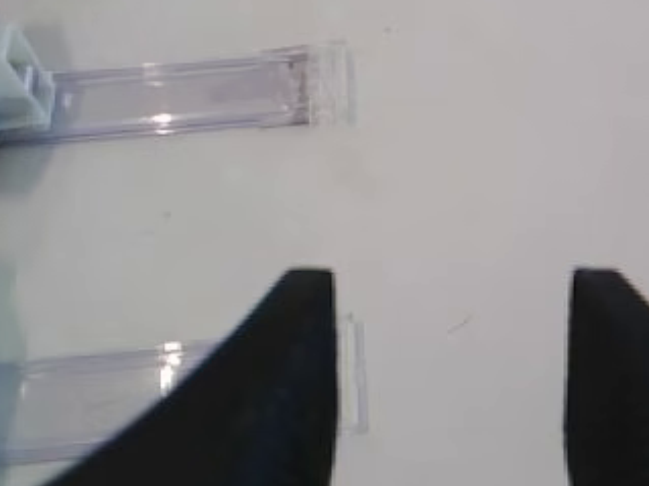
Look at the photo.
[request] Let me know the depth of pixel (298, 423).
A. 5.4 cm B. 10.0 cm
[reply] B. 10.0 cm
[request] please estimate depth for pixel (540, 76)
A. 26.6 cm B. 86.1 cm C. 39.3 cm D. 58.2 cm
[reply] C. 39.3 cm
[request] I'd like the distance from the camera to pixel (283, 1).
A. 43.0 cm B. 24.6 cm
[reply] A. 43.0 cm
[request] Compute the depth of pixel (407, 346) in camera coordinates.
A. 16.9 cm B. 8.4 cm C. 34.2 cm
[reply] C. 34.2 cm
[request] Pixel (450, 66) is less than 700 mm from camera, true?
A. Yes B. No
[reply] A. Yes
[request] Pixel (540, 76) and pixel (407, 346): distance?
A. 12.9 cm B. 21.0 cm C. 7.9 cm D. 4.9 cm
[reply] A. 12.9 cm
